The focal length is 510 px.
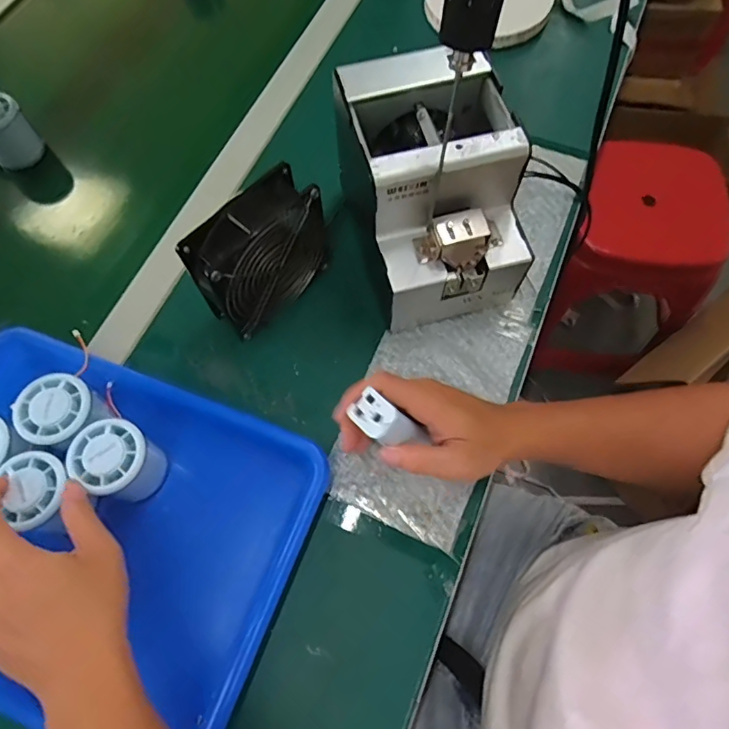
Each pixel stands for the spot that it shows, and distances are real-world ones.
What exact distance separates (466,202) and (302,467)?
26.1 centimetres

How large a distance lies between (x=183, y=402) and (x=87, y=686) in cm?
21.5

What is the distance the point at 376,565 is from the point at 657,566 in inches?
7.85

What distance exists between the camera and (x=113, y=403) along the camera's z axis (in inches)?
17.50

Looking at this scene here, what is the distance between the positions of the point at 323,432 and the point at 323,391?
1.42 inches

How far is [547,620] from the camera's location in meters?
0.40

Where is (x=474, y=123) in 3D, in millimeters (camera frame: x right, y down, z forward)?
(95, -208, 441)

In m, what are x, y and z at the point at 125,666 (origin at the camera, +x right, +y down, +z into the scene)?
(-0.136, 0.172, 0.291)

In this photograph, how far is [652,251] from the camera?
3.366ft

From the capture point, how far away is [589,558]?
0.41 m

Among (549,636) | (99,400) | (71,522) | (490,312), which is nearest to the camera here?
(71,522)

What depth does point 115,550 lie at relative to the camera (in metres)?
0.33

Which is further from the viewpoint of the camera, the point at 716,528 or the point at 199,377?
the point at 199,377

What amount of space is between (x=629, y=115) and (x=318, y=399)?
123.1 centimetres

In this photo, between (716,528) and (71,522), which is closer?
(716,528)

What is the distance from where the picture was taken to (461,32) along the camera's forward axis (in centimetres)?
30.5

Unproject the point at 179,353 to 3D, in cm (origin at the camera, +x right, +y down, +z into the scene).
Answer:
(-17.5, -1.1, 48.2)

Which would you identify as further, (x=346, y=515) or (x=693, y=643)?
(x=346, y=515)

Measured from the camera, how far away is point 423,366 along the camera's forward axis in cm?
46.6

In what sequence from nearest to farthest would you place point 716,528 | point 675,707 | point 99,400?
point 675,707
point 716,528
point 99,400

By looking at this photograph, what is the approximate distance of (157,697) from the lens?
381 millimetres

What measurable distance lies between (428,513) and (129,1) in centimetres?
117.7

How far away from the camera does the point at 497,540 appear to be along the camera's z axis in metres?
0.55
